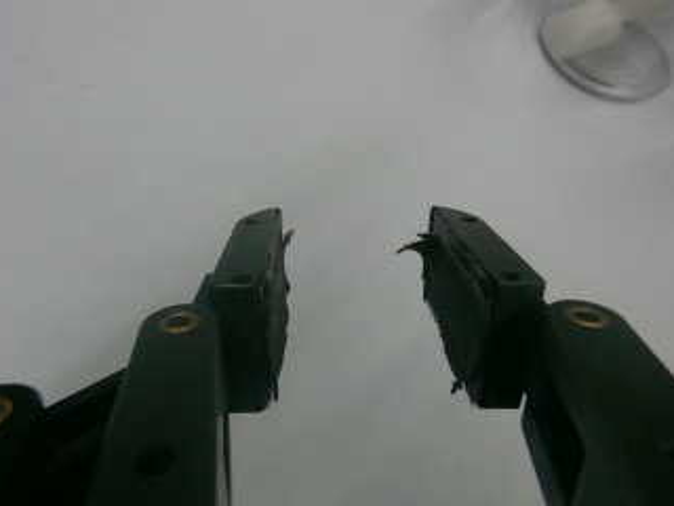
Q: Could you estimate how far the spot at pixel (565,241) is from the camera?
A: 207 mm
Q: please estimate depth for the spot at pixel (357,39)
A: 238 mm
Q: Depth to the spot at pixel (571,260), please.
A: 204 mm
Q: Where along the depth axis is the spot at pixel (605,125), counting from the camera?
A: 238 mm
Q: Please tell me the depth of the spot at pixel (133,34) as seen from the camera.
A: 220 mm
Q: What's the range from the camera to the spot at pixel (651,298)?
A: 202 mm
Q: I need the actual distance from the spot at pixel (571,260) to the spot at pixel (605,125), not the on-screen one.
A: 84 mm
